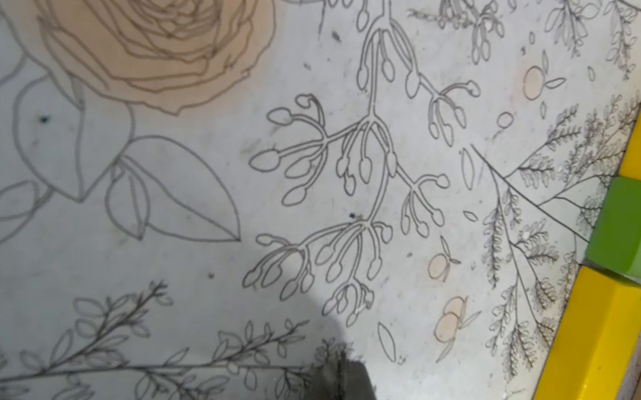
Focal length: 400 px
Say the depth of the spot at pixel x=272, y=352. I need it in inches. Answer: Looks like 3.6 in.
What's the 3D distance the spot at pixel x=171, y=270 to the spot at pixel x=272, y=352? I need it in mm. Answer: My estimate is 30 mm.
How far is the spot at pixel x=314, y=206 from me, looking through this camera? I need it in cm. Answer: I'd say 8.5 cm.
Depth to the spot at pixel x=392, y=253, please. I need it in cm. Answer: 10.0 cm.
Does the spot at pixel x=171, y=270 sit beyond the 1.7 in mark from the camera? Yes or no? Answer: Yes
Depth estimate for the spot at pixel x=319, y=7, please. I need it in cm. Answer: Close to 7.2 cm.
